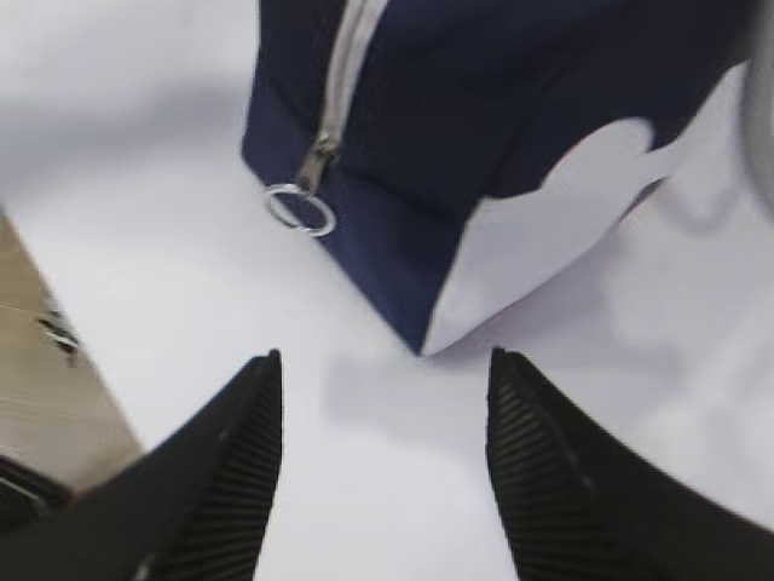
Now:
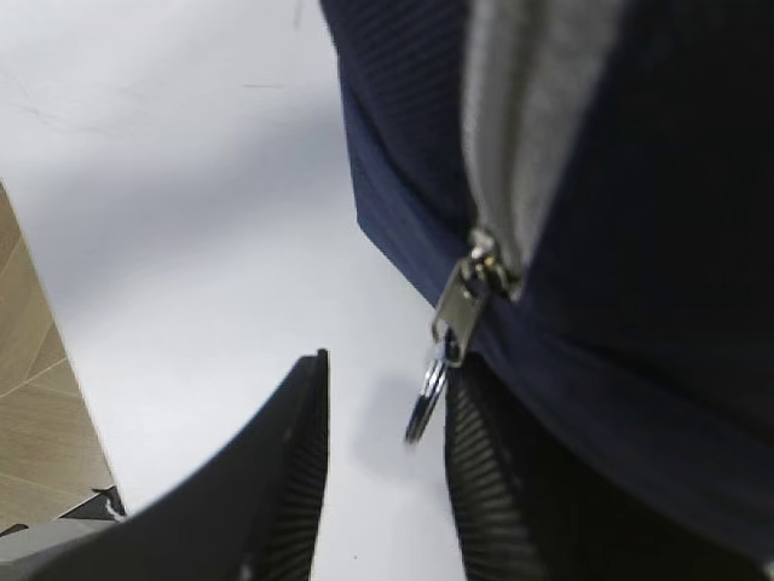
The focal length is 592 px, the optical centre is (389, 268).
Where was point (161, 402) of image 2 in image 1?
[90, 277]
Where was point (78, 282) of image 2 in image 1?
[15, 197]
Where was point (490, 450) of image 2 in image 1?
on the gripper
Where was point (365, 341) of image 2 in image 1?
[239, 244]
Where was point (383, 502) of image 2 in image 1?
[251, 334]
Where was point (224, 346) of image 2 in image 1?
[137, 244]
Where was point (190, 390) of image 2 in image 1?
[112, 270]
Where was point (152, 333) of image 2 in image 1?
[80, 234]
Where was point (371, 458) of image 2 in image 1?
[243, 310]
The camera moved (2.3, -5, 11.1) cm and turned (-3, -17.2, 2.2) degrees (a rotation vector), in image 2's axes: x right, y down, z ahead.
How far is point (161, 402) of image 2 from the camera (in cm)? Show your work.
Same point in image 1: (90, 277)
Lens distortion: small
Without the rotation = (90, 277) rotated by (3, 17.2, -2.2) degrees = (289, 254)
Parallax in y = 254 - 402 = -148 px
Pixels from centre = 254 - 268 = -14 px
Depth = (focal length * move down - pixels from centre * move ahead) / parallax = (592 * (-5) - (-14) * 11.1) / (-148) = (-2960 - (-155.4)) / (-148) = -2804.6 / (-148) = 18.9 cm
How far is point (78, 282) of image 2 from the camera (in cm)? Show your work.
Same point in image 1: (15, 197)
Lens distortion: small
Without the rotation = (15, 197) rotated by (3, 17.2, -2.2) degrees = (225, 186)
Parallax in x = 225 - 78 = 147 px
Pixels from centre = 225 - 389 = -164 px
Depth = (focal length * move right - pixels from centre * move ahead) / parallax = (592 * 2.3 - (-164) * 11.1) / 147 = (1361.6 - (-1820.4)) / 147 = 3182 / 147 = 21.6 cm
